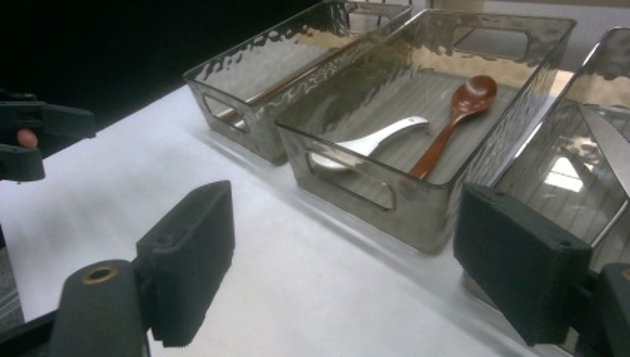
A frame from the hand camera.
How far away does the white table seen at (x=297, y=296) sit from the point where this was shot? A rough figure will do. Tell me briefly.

I'd say 24 cm.

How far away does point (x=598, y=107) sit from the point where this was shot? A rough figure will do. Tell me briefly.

I'd say 32 cm.

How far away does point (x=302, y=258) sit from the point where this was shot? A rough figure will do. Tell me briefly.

I'd say 26 cm.

